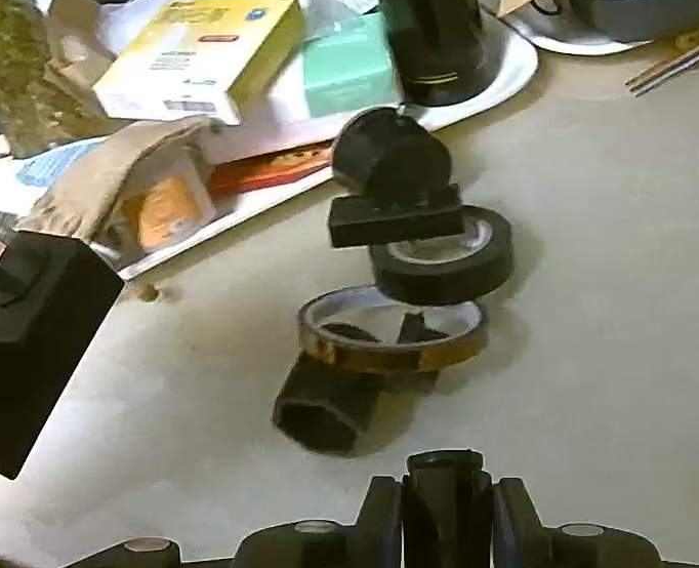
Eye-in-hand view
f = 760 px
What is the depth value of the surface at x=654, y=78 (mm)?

Depth: 463 millimeters.

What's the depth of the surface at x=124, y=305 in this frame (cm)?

I'd say 47.2 centimeters.

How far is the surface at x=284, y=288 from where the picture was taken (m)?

Looks like 0.434 meters.

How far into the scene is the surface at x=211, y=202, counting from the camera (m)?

Roughly 0.502 meters.

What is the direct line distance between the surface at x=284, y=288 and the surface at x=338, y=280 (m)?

My estimate is 0.033 meters.

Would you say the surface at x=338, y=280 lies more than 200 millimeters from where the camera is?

Yes

